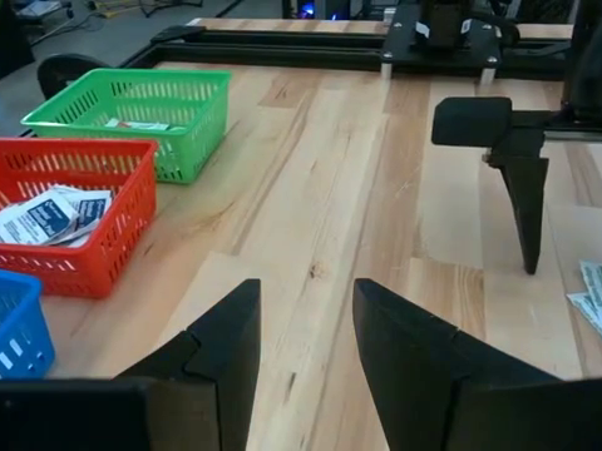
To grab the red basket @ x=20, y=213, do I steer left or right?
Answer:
Left
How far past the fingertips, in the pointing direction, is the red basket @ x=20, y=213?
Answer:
0.185 m
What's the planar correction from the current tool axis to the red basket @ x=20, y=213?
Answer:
Left 0.196 m, down 0.035 m
